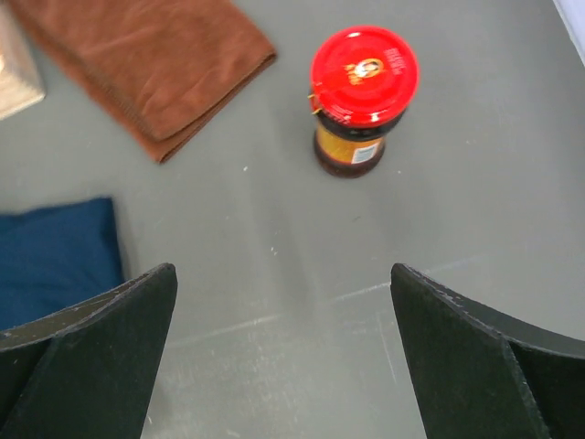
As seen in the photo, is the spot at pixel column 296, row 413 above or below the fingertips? The spot at pixel column 296, row 413 appears below the fingertips in the photo.
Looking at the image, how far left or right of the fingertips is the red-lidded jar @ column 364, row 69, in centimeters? About 4.8 centimeters to the right.
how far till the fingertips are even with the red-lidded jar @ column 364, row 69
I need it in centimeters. It's 13.1 centimeters.
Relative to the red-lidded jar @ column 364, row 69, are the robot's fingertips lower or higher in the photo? In the photo, the robot's fingertips appear lower than the red-lidded jar @ column 364, row 69.
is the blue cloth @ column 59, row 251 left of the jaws yes
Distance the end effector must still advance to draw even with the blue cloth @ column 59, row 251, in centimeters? 11.1 centimeters forward.
